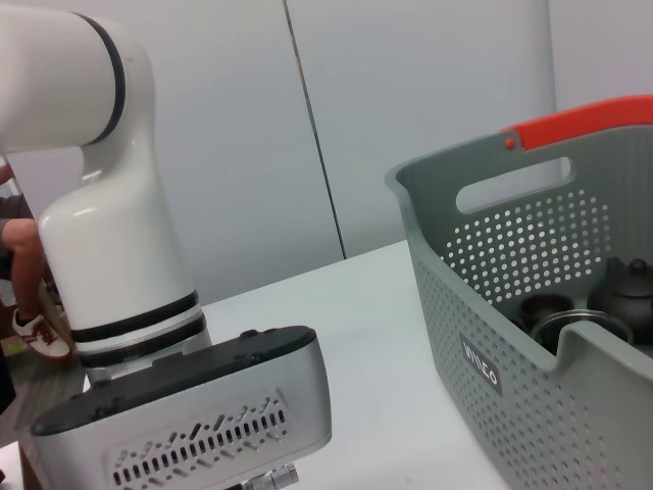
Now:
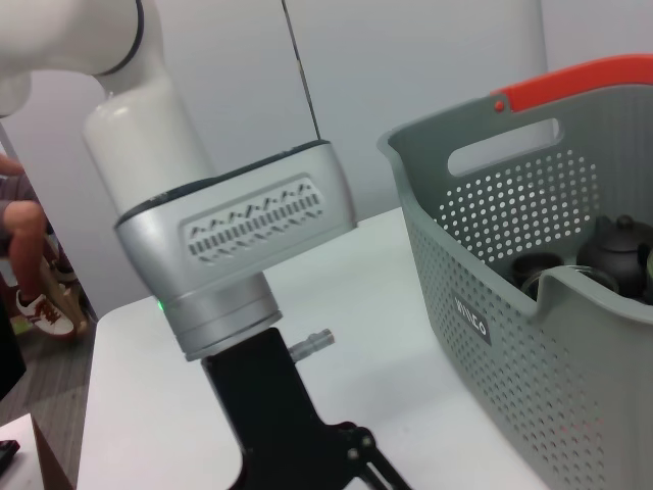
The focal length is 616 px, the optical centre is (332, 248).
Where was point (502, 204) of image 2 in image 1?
[511, 243]
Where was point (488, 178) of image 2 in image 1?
[497, 216]
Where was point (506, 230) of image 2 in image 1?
[515, 269]
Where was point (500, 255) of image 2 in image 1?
[508, 295]
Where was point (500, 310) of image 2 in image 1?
[513, 361]
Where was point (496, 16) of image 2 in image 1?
[505, 52]
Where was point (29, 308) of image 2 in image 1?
[25, 328]
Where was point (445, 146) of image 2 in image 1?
[454, 182]
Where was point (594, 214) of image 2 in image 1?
[605, 256]
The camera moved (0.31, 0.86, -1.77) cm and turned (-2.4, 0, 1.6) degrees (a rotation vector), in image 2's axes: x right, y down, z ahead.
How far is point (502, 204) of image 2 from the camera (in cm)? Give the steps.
Same point in image 1: (511, 243)
Lens distortion: small
Without the rotation = (511, 243) rotated by (2.4, 0, -1.6) degrees = (511, 212)
Shift in x = 511 - 502 = 9 px, too small to triangulate
Estimated depth: about 60.3 cm
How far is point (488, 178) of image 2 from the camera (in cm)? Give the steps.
Same point in image 1: (497, 216)
Lens distortion: small
Without the rotation = (497, 216) rotated by (2.4, 0, -1.6) degrees = (496, 185)
Shift in x = 496 - 488 = 8 px, too small to triangulate
Estimated depth: about 59.0 cm
